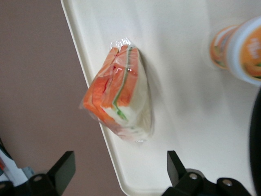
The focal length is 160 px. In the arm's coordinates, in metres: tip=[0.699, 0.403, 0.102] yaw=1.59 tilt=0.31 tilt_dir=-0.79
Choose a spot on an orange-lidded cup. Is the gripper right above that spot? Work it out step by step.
Orange-lidded cup: at (240, 50)
Spot straight below the gripper: (129, 136)
Error right in the picture: about 0.095 m
Error up in the picture: about 0.093 m
Picture right, in the arm's axes = (cos(yaw), sin(yaw)) = (cos(1.59), sin(1.59)) = (-0.019, 1.000)
Picture up, in the arm's axes = (-sin(yaw), cos(yaw)) = (-1.000, -0.019)
Move = error right * picture right + error up * picture up = 0.095 * (-0.019, 1.000) + 0.093 * (-1.000, -0.019) = (-0.095, 0.093) m
Goal = tip + move = (0.699, 0.403) + (-0.095, 0.093) = (0.604, 0.496) m
Length of the move = sqrt((-0.095)^2 + 0.093^2) = 0.133 m
Lined up (within 0.02 m)? 0.133 >= 0.02, so no
